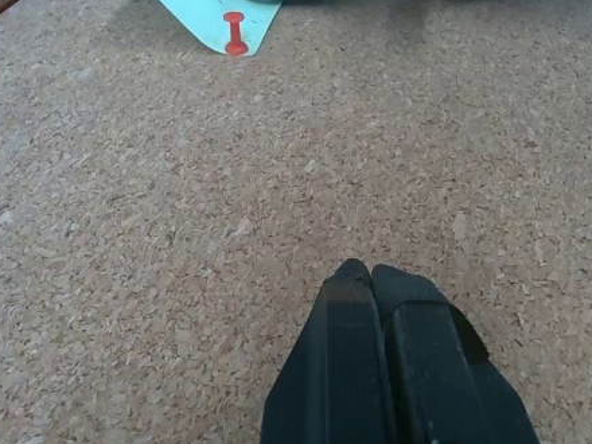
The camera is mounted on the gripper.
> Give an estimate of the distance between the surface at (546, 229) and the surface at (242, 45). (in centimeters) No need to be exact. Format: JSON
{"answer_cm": 12}
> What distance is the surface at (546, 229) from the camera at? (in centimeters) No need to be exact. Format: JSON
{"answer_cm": 11}
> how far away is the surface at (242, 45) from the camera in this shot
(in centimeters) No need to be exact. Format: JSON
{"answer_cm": 18}
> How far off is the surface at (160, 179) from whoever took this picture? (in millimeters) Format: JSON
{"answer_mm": 139}
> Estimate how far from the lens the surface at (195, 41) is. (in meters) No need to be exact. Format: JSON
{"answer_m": 0.19}
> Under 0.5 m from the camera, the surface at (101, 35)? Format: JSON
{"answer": true}
